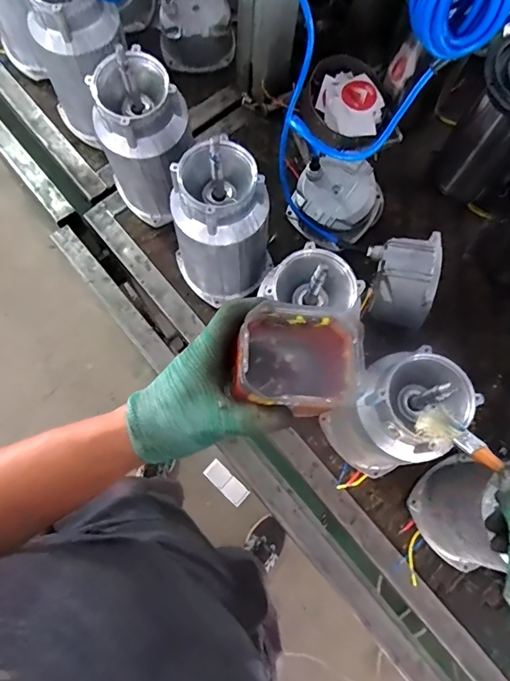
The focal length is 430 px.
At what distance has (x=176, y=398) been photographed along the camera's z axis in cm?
32.5

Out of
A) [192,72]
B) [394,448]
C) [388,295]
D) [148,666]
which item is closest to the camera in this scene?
[148,666]

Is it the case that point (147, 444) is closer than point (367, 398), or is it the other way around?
point (147, 444)

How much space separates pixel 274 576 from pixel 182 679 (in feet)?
4.125

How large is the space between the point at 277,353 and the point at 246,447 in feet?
0.908

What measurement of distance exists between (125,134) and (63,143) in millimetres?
291

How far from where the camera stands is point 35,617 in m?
0.232

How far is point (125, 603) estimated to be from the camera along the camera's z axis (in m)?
0.289

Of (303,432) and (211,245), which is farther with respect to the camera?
(303,432)

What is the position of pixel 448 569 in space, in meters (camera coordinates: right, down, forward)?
(0.267, 0.315, 0.587)

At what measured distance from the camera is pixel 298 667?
4.220ft

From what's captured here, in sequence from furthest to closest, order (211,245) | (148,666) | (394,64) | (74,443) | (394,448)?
(394,64) > (211,245) > (394,448) > (74,443) > (148,666)

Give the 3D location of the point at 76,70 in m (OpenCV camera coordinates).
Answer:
(-0.246, -0.371, 0.601)

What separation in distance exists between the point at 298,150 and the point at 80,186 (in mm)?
373

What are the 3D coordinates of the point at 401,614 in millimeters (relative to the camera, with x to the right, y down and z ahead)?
(460, 860, 1333)

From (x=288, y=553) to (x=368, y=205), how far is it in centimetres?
118.1

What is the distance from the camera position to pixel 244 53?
0.720 meters

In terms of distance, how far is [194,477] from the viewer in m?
1.376

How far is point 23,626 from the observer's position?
0.732ft

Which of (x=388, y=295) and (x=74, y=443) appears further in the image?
(x=388, y=295)

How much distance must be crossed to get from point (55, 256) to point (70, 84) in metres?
1.255

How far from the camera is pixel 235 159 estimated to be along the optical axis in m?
0.491

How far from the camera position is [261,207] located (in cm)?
51.8
